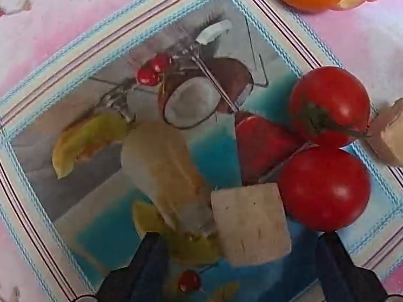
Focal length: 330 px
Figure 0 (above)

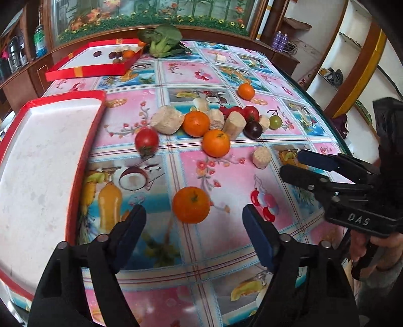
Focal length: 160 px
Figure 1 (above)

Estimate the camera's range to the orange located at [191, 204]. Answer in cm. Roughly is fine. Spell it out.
Thirteen centimetres.
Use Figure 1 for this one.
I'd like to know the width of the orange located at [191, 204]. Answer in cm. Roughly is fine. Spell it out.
Four centimetres.
